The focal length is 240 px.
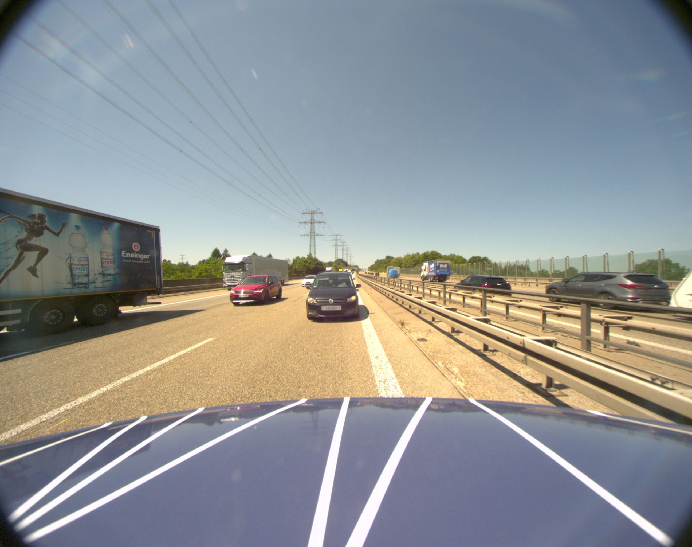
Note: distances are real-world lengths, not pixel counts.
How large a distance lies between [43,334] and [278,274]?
30.5m

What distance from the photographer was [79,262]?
7.75 m

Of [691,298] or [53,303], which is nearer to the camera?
[53,303]

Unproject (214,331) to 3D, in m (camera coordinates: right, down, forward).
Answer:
(-4.10, 1.71, 7.49)

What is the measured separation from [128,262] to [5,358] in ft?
15.8

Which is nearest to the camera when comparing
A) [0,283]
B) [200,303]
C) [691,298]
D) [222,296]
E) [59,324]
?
[0,283]

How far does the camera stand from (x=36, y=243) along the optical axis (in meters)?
6.68

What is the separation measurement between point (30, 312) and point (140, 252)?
157 inches

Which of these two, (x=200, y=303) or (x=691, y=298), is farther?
(x=200, y=303)

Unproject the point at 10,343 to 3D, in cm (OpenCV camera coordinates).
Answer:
(-940, 188, 677)

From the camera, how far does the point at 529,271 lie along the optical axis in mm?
32744

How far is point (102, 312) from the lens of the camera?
8.54m

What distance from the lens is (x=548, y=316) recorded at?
210 inches

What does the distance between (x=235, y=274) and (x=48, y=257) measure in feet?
65.5

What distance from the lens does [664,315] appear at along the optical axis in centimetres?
861

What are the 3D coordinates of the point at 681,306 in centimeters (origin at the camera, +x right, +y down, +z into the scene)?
(1130, 103, 821)

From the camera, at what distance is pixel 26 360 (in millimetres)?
5256

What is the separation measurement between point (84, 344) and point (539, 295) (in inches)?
602

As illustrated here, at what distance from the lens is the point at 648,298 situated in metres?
9.11

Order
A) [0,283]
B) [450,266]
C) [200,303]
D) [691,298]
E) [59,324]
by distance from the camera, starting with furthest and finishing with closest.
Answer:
[450,266] → [200,303] → [691,298] → [59,324] → [0,283]

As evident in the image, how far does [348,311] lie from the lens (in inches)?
317

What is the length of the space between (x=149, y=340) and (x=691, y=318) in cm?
1680
